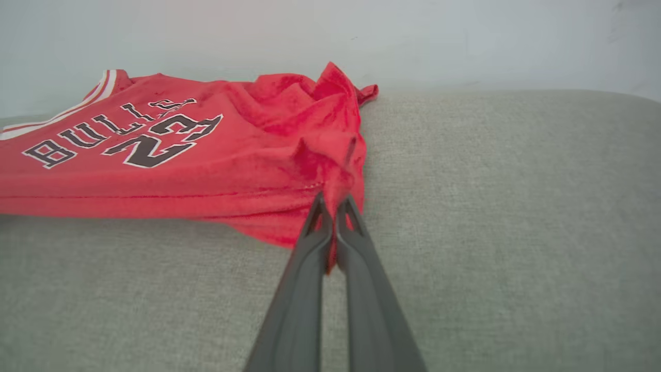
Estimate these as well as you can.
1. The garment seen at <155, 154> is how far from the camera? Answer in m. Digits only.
0.200
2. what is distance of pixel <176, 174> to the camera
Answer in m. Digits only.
0.161
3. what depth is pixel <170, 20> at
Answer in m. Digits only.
0.372
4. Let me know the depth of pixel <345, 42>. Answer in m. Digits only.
0.379
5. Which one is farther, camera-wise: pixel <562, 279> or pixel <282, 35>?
pixel <282, 35>
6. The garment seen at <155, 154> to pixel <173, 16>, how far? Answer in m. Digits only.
0.296
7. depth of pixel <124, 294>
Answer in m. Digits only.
0.148
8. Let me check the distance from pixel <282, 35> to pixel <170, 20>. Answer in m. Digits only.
0.173
